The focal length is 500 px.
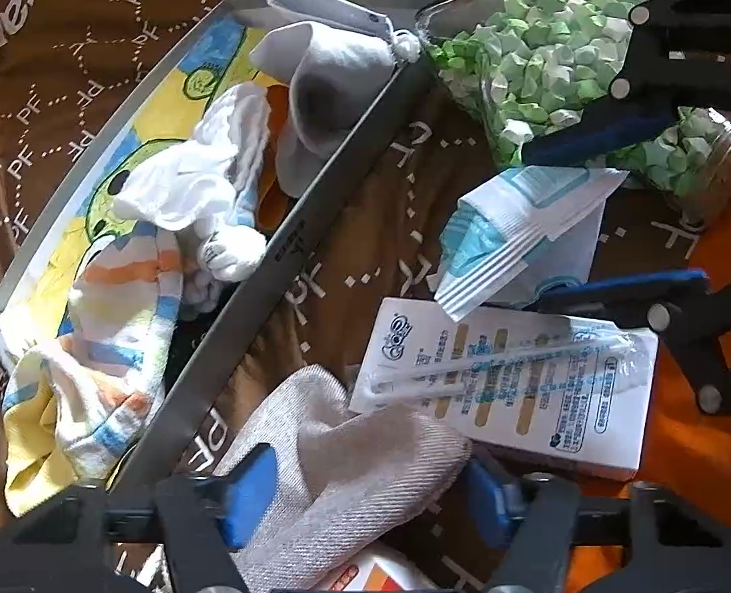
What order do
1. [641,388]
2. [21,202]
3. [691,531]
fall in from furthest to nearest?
[21,202] → [641,388] → [691,531]

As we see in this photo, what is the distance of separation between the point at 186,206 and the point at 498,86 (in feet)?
0.480

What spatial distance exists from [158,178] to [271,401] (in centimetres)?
11.1

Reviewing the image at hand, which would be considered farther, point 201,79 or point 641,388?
point 201,79

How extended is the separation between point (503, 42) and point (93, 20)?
459mm

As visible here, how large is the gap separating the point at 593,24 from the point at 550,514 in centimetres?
21.6

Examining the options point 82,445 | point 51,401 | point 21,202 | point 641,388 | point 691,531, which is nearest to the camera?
point 691,531

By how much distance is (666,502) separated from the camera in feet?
0.252

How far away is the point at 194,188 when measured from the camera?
211 millimetres

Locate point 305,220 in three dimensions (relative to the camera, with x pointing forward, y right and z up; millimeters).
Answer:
(240, -29, 37)

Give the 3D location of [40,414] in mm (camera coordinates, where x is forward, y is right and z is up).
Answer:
(221, -175, -60)

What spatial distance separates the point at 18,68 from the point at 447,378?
22.40 inches

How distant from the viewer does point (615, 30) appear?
0.615 feet

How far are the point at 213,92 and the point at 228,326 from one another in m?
0.242

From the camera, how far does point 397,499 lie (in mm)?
144

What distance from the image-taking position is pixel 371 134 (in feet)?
0.819

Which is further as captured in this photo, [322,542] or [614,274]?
[614,274]

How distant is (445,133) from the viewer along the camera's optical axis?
25.9 centimetres

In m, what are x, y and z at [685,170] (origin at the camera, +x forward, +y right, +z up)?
(0.169, 0.130, 0.054)

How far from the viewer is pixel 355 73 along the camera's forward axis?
0.758 ft

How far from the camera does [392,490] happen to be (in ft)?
0.480

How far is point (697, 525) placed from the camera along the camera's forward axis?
0.068 metres

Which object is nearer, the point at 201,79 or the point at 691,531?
the point at 691,531
